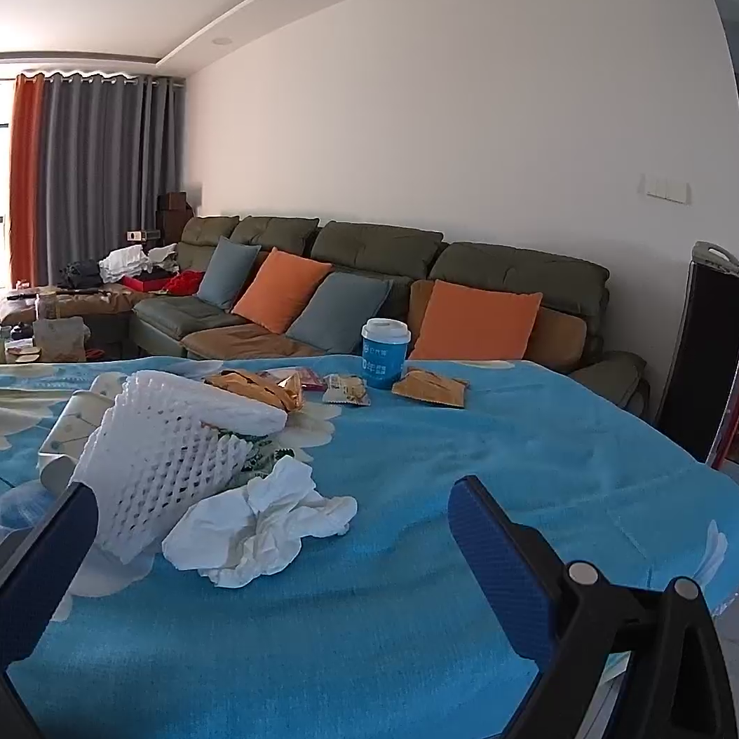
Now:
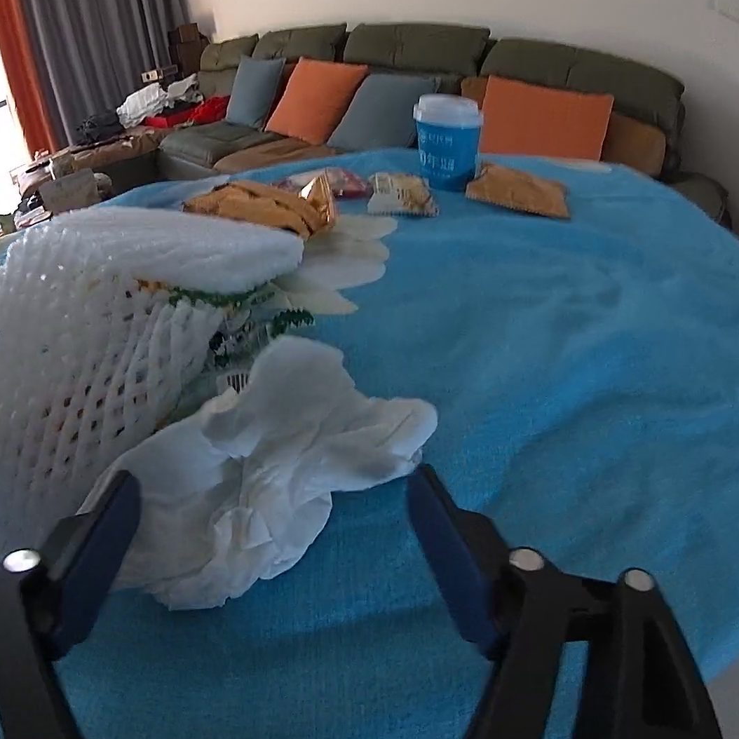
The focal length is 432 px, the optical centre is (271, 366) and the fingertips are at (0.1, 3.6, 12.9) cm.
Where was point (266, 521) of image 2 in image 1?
[273, 537]
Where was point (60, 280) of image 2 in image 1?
[162, 416]
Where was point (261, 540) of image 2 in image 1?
[270, 547]
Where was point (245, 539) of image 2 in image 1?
[260, 549]
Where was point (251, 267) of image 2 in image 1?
[267, 425]
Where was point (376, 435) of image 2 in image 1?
[326, 510]
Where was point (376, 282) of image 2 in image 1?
[325, 445]
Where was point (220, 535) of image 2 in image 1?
[247, 547]
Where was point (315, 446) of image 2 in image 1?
[295, 510]
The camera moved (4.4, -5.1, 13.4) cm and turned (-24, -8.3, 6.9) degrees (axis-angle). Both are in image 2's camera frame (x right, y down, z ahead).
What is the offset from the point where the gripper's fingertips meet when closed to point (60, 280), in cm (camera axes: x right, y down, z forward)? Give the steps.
Match in image 1: (162, 416)
Lens distortion: too large to triangulate
Estimated depth ≈ 14.4 cm
Right of the camera ≈ -7.8 cm
Down from the camera ≈ -3.2 cm
From the fingertips = (right, down, depth) - fingertips = (-7.8, -3.2, 14.4) - (0.1, 3.6, 12.9) = (-7.9, -6.8, 1.5) cm
Between the fingers? no
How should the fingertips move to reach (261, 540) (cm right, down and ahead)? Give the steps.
Match in image 1: (270, 547)
Lens distortion: small
Corrected for the turn = (270, 547) rotated by (24, 8.3, -6.9) degrees = (341, 353)
Parallax in y = 353 - 540 = -187 px
Pixels from centre = 353 - 366 = -13 px
Depth = (focal length × move down - pixels from centre × move ahead) / parallax = (432 × (-5.1) - (-13) × 13.4) / (-187) = (-2203.2 - (-174.2)) / (-187) = -2029 / (-187) = 10.9 cm
Right of the camera ≈ -0.3 cm
Down from the camera ≈ 4.7 cm
From the fingertips = (right, down, depth) - fingertips = (-0.3, 4.7, 10.9) - (0.1, 3.6, 12.9) = (-0.4, 1.1, -2.0) cm
Between the fingers? yes
